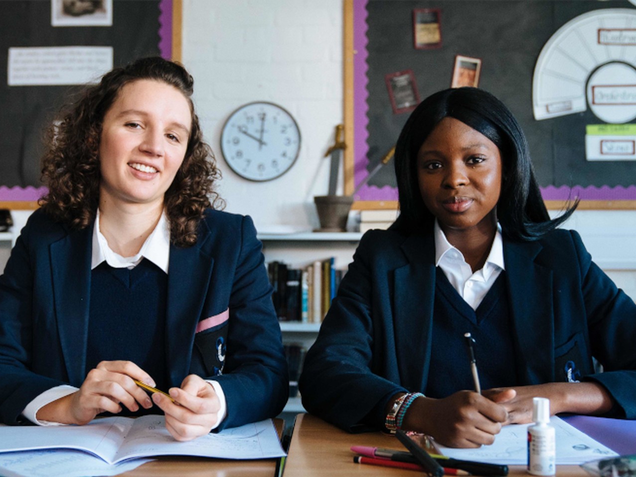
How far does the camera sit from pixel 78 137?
1.48 metres

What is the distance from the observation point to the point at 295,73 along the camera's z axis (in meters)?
3.20

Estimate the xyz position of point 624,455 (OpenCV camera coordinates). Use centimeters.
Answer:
(38, 27, 80)

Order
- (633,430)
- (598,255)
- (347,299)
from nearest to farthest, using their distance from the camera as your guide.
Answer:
1. (633,430)
2. (347,299)
3. (598,255)

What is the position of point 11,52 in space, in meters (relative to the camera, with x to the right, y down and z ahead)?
(-1.54, -0.94, 3.26)

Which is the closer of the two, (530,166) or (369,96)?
(530,166)

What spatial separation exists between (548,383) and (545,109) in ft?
7.54

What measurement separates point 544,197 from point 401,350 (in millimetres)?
2104

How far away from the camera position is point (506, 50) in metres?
3.13

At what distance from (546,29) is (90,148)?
2460 mm

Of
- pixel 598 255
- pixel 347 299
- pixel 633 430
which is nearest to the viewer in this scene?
pixel 633 430

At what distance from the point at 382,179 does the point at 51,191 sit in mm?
1931

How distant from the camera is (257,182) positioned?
321 centimetres

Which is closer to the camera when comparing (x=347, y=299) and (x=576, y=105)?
(x=347, y=299)

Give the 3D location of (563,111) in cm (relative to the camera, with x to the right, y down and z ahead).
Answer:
(119, -62, 311)

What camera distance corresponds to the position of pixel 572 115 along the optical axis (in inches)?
122

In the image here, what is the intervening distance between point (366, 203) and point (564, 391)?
2.15 m

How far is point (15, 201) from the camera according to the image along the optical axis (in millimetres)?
3245

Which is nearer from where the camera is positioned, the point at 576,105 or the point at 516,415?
the point at 516,415

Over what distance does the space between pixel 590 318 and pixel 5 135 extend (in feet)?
9.74

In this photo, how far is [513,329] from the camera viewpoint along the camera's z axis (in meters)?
1.26

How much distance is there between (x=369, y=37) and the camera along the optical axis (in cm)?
317

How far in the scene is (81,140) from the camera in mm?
1478
